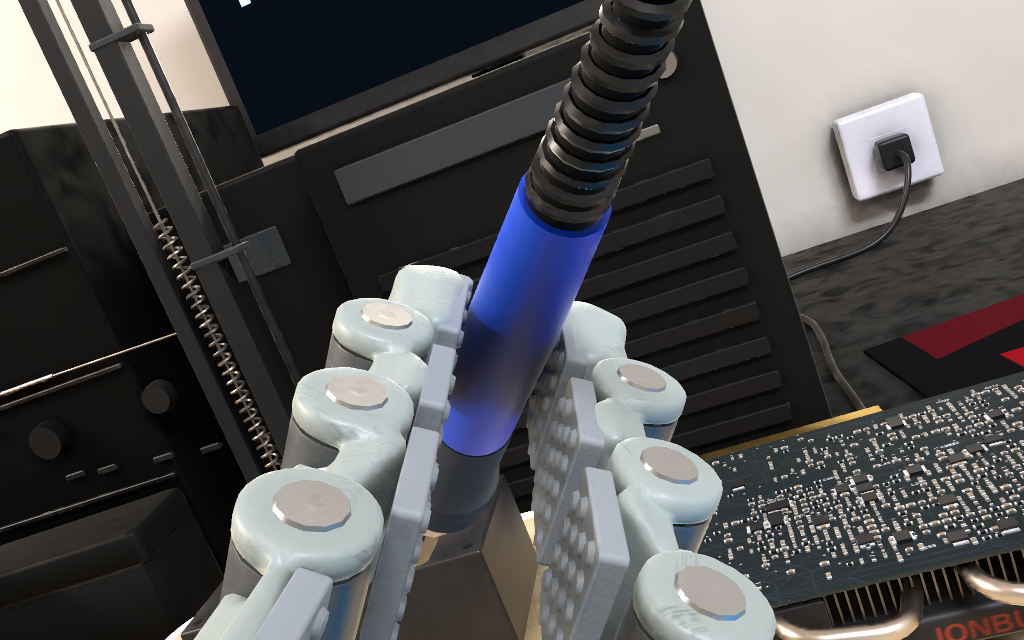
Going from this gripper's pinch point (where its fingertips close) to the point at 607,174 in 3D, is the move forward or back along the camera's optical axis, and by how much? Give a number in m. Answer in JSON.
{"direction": "back", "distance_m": 0.036}

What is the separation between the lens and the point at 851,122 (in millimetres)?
890

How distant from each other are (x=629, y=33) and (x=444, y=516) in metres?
0.13

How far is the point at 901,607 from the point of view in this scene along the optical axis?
0.844 feet

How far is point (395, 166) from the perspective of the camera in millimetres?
486

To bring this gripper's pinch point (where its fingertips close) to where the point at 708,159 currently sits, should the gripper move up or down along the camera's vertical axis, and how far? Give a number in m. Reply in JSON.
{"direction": "up", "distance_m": 0.093}

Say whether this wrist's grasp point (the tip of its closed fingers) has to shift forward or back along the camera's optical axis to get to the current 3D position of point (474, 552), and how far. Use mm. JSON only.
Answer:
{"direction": "forward", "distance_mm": 182}

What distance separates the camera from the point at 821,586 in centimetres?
26.1

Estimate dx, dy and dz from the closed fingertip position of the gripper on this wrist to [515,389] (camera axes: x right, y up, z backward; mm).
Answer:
(3, -1, -5)

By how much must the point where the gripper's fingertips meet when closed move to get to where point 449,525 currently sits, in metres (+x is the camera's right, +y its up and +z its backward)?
(-0.012, -0.035, -0.054)

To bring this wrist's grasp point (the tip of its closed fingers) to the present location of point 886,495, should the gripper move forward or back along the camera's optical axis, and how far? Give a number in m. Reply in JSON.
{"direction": "forward", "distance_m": 0.145}

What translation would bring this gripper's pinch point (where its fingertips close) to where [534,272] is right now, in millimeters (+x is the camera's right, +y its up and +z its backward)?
(6, 18, 22)

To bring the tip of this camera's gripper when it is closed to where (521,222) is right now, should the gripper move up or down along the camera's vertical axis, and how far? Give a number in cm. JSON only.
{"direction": "up", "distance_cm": 2.5}

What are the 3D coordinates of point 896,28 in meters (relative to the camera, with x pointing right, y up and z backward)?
(0.378, 0.286, -0.888)

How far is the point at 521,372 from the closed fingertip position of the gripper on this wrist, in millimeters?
5

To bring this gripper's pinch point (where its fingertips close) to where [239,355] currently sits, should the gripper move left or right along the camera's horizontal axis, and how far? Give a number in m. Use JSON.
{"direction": "left", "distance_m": 0.146}

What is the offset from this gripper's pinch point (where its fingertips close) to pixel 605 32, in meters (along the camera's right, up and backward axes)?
(0.013, 0.043, 0.050)

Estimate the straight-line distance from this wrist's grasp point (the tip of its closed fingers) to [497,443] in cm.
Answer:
2.8
